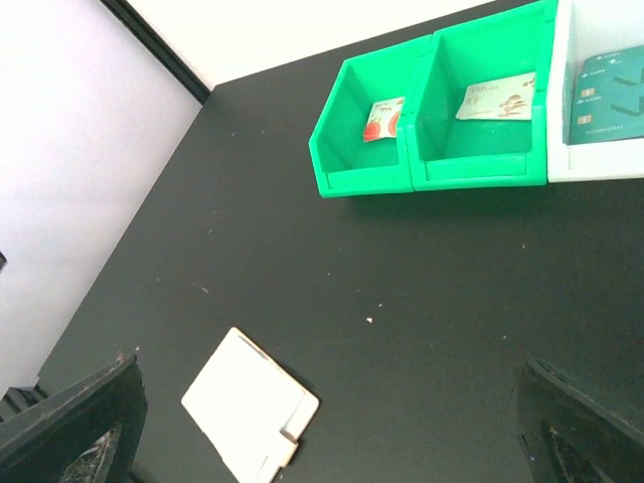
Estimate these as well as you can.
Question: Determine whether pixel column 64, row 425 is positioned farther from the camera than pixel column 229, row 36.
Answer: no

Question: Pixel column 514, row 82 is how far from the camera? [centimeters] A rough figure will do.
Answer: 43

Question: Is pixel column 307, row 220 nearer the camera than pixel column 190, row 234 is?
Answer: yes

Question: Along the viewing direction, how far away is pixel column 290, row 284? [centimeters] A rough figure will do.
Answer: 47

